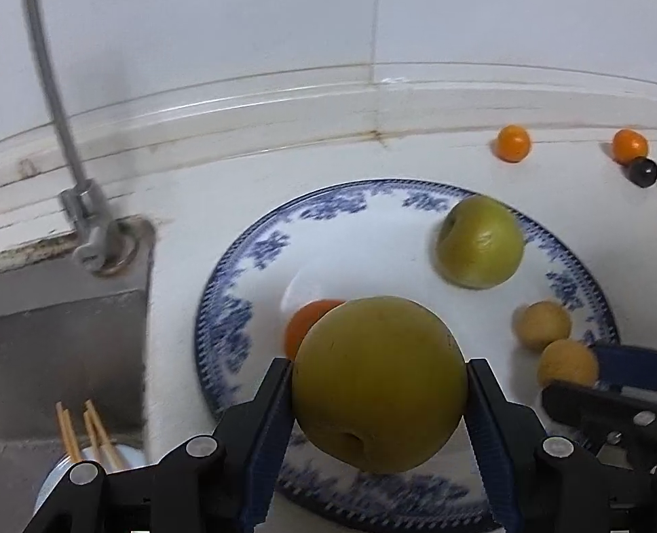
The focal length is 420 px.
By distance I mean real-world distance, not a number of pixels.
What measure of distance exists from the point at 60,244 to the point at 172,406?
184 mm

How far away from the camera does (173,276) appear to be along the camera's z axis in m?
0.240

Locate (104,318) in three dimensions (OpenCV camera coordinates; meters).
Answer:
(-0.156, 0.036, 0.259)

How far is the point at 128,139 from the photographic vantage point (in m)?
0.295

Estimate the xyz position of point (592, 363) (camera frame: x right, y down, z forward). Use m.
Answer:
(0.108, 0.041, 0.145)

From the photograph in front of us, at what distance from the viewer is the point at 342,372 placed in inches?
3.80

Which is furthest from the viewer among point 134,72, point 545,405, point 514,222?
point 134,72

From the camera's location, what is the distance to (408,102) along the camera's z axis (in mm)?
330

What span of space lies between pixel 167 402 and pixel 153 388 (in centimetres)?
1.2

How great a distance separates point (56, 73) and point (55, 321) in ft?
0.613

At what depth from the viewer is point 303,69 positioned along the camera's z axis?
0.305 meters

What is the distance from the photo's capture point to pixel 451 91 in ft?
1.078

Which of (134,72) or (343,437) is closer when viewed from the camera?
(343,437)

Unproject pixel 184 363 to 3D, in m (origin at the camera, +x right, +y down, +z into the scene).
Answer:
(-0.073, 0.048, 0.198)

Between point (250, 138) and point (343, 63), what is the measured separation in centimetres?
9.7

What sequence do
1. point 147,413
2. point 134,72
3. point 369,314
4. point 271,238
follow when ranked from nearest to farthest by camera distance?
point 369,314
point 147,413
point 271,238
point 134,72

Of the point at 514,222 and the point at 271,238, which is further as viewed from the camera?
the point at 271,238

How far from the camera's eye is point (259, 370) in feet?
0.608

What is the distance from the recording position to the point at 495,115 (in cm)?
35.5

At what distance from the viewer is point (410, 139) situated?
0.346 m

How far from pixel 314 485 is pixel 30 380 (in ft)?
0.964

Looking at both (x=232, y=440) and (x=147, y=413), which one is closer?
(x=232, y=440)

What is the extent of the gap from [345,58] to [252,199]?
137mm
